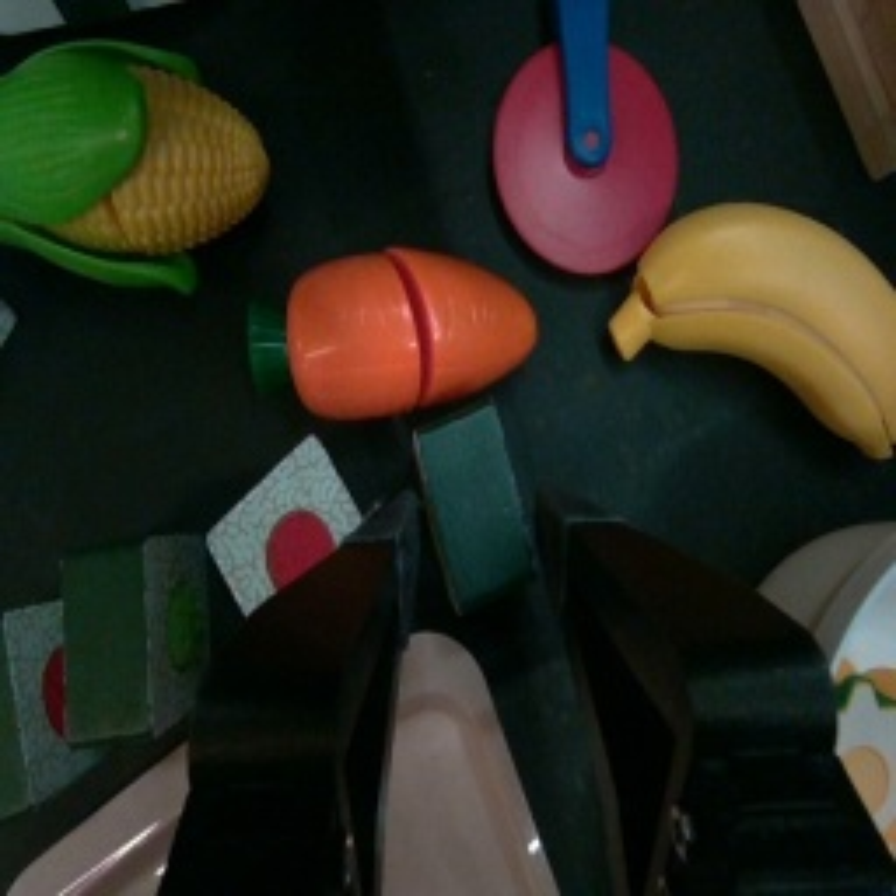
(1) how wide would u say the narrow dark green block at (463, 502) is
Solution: 2.1 cm
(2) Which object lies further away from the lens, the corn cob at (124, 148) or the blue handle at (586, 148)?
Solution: the blue handle
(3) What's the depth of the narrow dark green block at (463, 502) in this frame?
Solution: 13.0 cm
